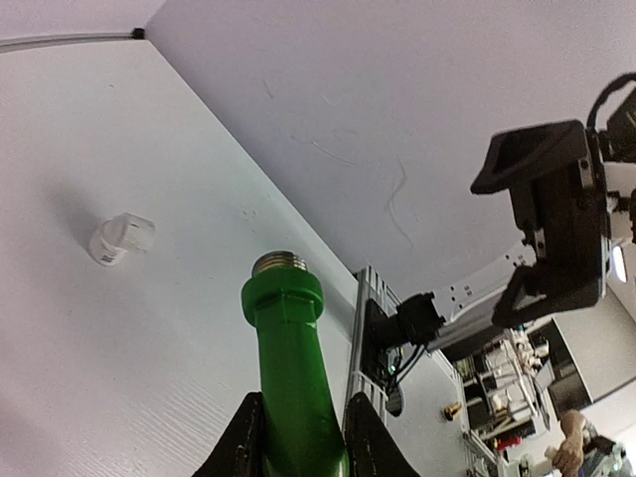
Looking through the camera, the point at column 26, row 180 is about 25.3 cm away.
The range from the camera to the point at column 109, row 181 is 34.7 cm.
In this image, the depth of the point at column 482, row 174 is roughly 15.9 cm.
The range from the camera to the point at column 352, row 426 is 7.0 cm.
